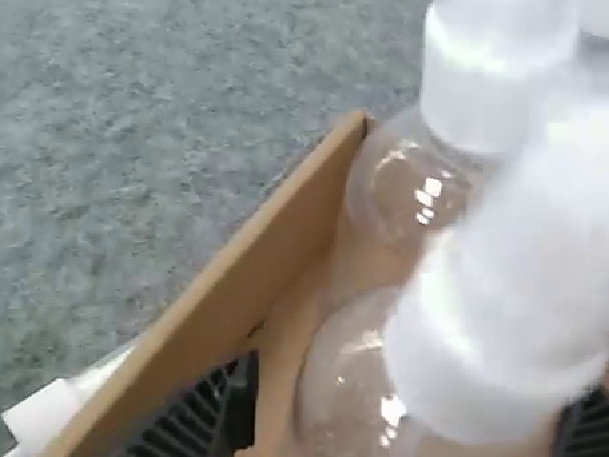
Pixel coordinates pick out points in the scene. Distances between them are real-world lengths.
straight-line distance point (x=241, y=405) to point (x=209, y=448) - 1.6 cm
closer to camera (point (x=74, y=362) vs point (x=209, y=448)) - point (x=209, y=448)
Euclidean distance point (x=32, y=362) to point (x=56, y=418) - 3.3 cm
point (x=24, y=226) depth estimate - 24.1 cm
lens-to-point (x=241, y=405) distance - 11.5 cm
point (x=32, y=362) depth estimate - 21.2 cm
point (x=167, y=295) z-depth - 23.0 cm
